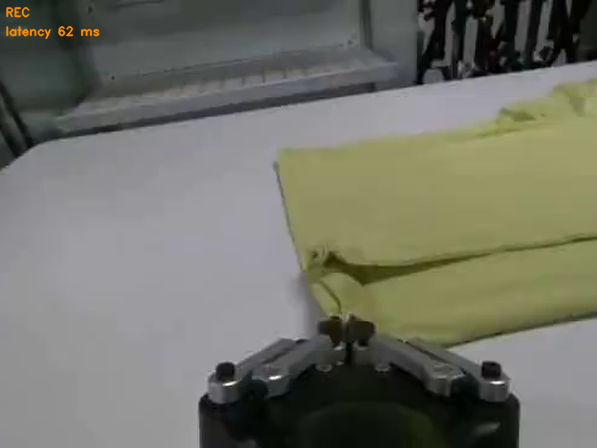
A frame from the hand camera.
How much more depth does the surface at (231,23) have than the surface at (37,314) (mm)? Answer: 1000
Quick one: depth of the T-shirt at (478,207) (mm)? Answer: 309
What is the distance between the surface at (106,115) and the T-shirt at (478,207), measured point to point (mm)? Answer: 987
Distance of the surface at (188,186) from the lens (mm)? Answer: 429
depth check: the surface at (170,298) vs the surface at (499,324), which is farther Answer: surface at (170,298)
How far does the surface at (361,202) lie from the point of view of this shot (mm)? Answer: 338
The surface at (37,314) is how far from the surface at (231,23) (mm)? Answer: 1218
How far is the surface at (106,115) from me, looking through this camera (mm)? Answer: 1031
